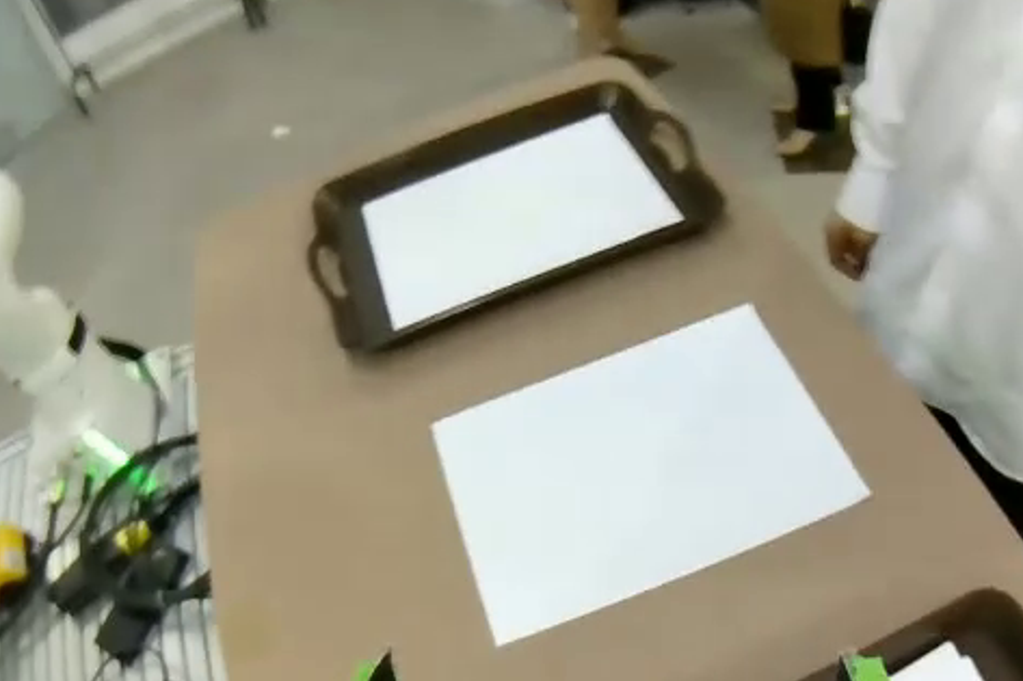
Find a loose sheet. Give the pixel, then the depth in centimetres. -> (649, 468), 60 cm
